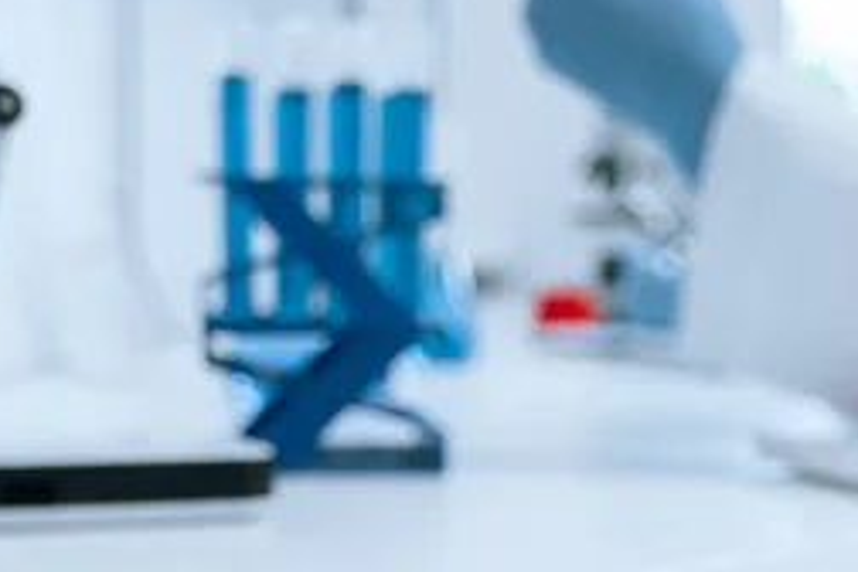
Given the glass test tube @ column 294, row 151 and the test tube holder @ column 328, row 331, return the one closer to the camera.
The test tube holder.
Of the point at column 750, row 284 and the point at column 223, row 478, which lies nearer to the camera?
The point at column 223, row 478.
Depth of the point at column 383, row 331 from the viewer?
79.0 centimetres.
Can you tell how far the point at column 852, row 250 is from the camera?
81.9 centimetres.
